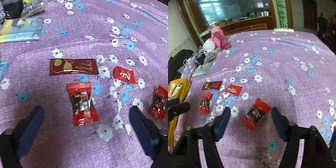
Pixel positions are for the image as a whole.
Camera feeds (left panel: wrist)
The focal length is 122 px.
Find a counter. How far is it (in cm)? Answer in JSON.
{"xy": [126, 4], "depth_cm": 37.6}
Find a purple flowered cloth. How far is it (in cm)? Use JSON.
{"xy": [136, 10], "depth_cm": 37.7}
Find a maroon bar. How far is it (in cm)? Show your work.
Pixel: (73, 67)
Opposite edges: (49, 66), (97, 66)
Span in pixels = 97 - 49 = 48 px
Actual span ≈ 8.4 cm
Distance = focal length × actual span / span in pixels = 122 × 8.4 / 48 = 21.3 cm
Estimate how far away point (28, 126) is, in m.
0.074
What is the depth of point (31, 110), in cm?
16.5
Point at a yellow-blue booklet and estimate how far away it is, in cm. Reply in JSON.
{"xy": [21, 31], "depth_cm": 22.9}
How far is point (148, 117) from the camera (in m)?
0.191
